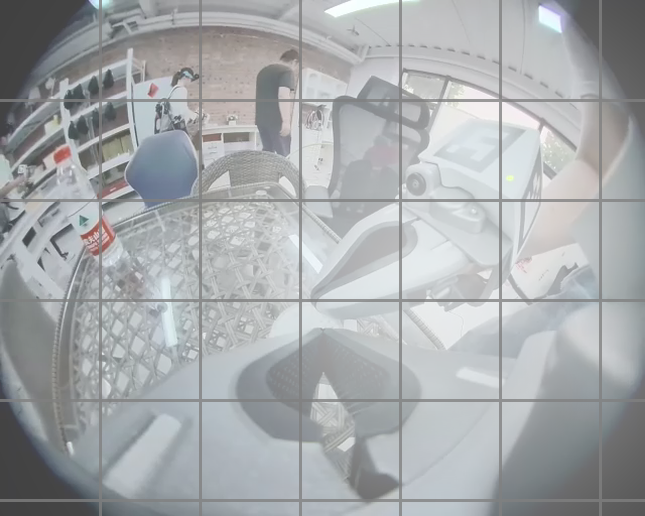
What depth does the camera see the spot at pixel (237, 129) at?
176.1 cm
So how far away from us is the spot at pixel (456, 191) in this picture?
8.0 cm
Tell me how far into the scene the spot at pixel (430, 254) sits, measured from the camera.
8.1 cm
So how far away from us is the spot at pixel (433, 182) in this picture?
8.8 cm
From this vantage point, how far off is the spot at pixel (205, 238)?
26.1 cm
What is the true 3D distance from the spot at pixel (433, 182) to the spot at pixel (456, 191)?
1.7 cm
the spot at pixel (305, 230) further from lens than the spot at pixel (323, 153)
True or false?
false
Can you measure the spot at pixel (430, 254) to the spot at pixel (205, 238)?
35.2 cm
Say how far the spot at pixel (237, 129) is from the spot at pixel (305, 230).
266.5 cm
